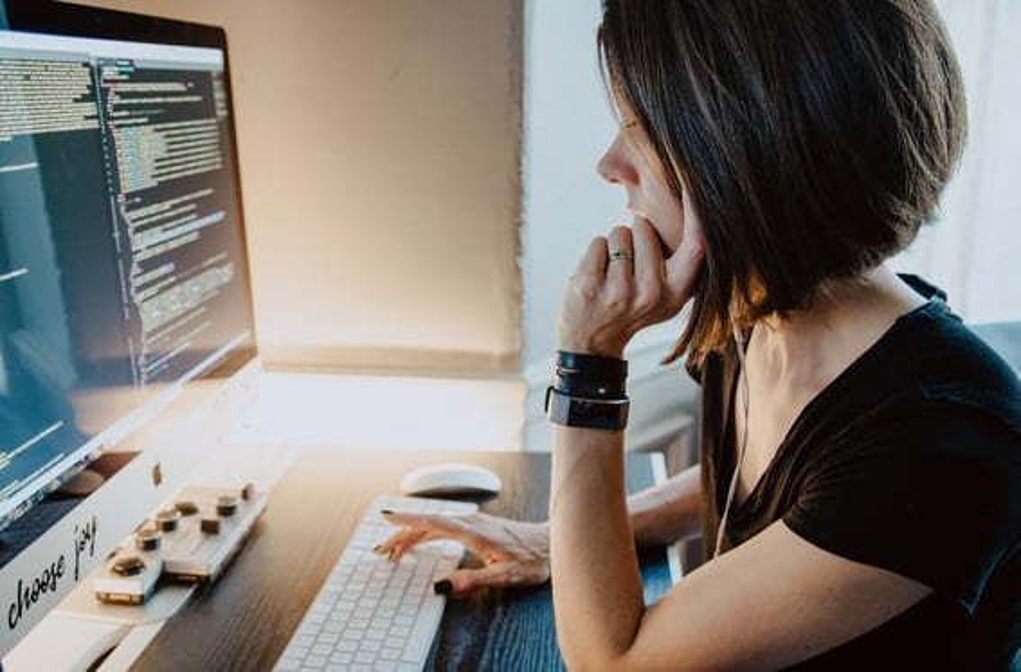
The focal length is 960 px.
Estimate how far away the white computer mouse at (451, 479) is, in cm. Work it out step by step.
Edges: (400, 481), (500, 479)
Physical span: about 12.7 cm
Span in the image = sqrt((500 - 400)^2 + (481 - 479)^2) = 100 px
Depth = focal length * physical span / span in the image = 960 * 12.7 / 100 = 121.9 cm
